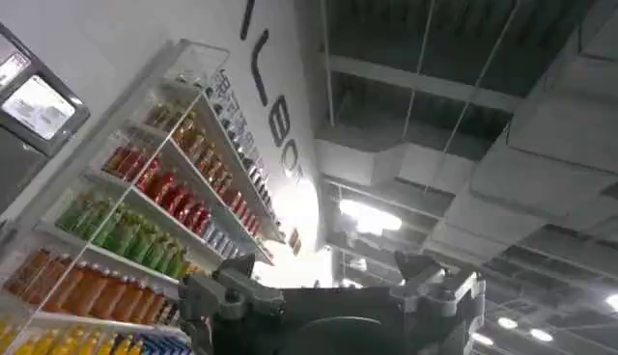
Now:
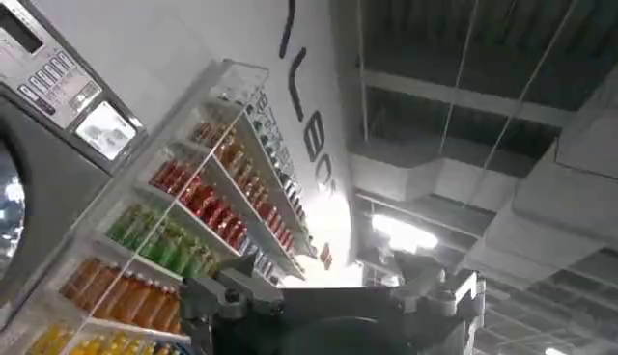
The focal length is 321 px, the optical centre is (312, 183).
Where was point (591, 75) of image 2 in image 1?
[539, 64]
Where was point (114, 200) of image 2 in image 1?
[63, 187]
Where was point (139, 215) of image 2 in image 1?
[92, 203]
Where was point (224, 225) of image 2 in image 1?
[186, 211]
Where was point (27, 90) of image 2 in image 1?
out of view
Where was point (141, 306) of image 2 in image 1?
[98, 297]
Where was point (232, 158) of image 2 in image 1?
[192, 143]
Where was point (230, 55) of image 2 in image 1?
[187, 35]
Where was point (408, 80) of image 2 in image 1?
[372, 65]
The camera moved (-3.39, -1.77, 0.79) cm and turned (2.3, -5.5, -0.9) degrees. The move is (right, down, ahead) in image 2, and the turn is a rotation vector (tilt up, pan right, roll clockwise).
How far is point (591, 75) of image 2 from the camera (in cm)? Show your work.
Same point in image 1: (539, 64)
Lens distortion: small
Without the rotation = (539, 64) rotated by (-2.3, 5.5, 0.9) degrees = (587, 74)
Shift in x = 587 − 591 = -4 px, too small to triangulate
Depth by eye ≈ 286.3 cm
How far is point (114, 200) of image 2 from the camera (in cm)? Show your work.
Same point in image 1: (63, 187)
Lens distortion: small
Without the rotation = (63, 187) rotated by (-2.3, 5.5, 0.9) degrees = (109, 196)
Shift in x = 109 − 114 = -5 px, too small to triangulate
Depth by eye ≈ 144.5 cm
